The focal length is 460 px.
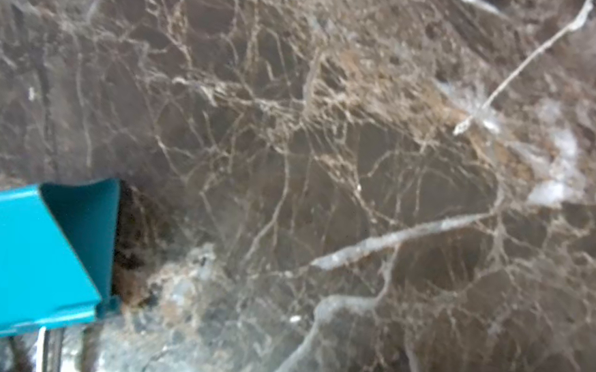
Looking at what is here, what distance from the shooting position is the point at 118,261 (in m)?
0.132

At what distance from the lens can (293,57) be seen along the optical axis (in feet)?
0.415

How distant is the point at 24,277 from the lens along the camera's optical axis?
0.121 metres

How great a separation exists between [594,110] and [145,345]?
124 mm

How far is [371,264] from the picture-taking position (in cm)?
11.1

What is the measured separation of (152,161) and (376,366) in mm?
76

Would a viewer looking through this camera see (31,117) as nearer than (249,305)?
No

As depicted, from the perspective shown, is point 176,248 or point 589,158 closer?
point 589,158

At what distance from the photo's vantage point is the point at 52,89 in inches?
5.76

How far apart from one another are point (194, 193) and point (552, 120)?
0.093 meters

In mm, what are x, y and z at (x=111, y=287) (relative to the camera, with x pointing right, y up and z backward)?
(-44, -24, -131)

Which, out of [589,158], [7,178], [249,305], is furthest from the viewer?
[7,178]

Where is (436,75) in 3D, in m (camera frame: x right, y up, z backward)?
(0.036, 0.026, -0.114)

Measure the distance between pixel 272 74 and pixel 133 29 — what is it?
0.042 metres

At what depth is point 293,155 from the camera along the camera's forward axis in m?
0.122

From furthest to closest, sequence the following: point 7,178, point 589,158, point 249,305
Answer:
point 7,178 → point 249,305 → point 589,158

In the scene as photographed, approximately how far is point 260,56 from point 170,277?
0.058 m

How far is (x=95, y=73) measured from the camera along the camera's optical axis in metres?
0.143

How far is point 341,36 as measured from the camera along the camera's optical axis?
0.123 meters

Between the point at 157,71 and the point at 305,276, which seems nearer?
the point at 305,276

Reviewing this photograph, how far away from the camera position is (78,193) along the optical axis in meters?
0.125

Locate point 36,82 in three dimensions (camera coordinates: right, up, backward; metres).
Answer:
(-0.068, 0.026, -0.148)
